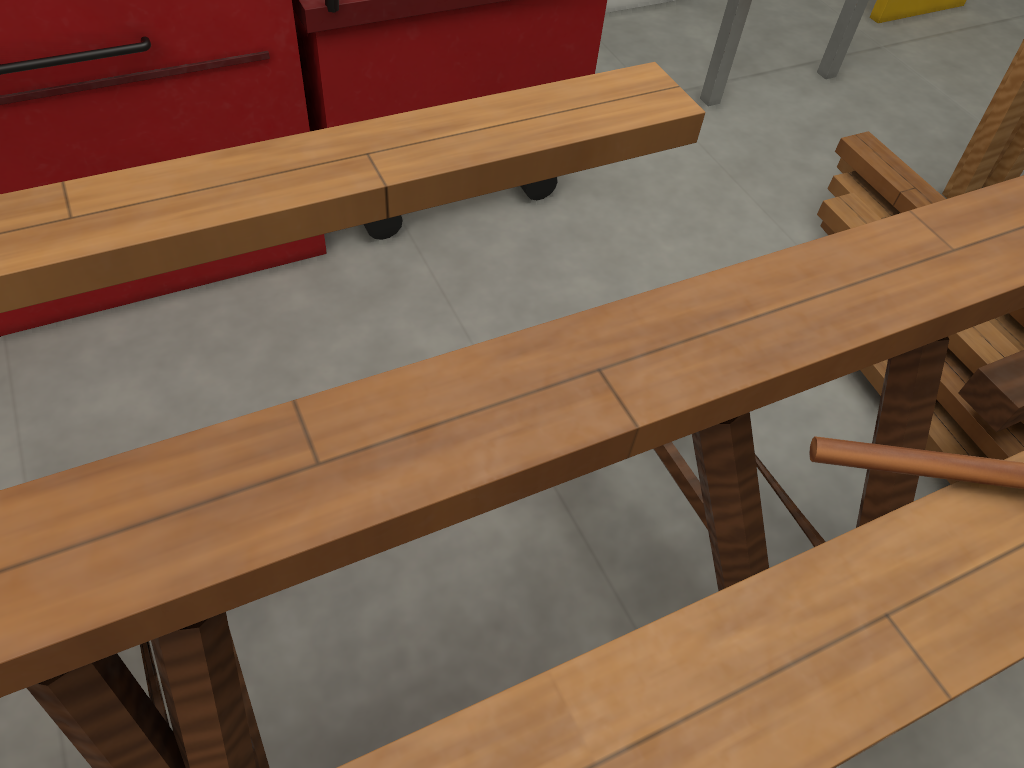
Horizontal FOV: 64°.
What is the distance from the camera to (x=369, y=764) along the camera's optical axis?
84.9 centimetres

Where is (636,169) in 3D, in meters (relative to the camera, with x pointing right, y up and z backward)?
(0.451, 0.777, -2.962)

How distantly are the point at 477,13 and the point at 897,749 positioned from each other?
205.2 centimetres

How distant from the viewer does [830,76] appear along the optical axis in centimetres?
343.8

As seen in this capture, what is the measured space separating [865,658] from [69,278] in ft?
3.563

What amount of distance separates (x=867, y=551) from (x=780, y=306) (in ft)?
1.148

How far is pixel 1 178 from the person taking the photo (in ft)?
6.399

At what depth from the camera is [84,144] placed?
6.486 ft

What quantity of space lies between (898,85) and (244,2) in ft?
9.077

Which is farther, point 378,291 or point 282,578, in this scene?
point 378,291

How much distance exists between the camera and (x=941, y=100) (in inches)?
134.13

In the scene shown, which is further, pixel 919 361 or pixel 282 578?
pixel 919 361

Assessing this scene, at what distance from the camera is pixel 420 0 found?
2.069 m

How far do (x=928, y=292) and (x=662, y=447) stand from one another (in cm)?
73.6

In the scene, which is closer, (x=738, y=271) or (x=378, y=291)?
(x=738, y=271)

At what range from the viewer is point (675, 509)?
2.095 metres

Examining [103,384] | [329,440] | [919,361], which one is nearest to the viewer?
[329,440]

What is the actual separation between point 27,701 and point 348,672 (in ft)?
2.148

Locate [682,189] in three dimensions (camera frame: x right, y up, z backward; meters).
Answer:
(0.607, 0.692, -2.910)

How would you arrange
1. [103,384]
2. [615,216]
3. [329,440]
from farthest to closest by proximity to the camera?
[615,216] → [103,384] → [329,440]

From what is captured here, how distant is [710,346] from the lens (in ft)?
3.601

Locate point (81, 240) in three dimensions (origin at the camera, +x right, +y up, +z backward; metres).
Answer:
(-0.552, 0.184, -1.048)

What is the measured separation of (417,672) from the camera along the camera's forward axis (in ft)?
5.878
